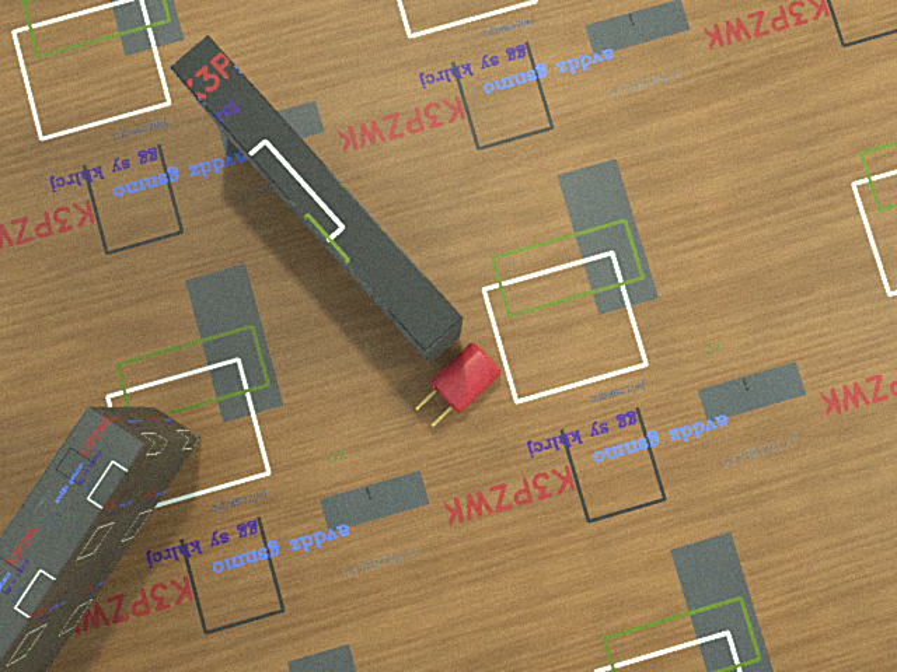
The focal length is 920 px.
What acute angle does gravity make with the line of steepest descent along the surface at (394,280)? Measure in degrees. 90
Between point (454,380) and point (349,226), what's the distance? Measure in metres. 0.12
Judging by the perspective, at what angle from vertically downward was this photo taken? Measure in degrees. 5
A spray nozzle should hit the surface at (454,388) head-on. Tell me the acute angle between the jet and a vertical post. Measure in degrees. 0
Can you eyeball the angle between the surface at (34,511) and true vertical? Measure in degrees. 90
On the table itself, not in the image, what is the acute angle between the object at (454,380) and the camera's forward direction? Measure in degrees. 47
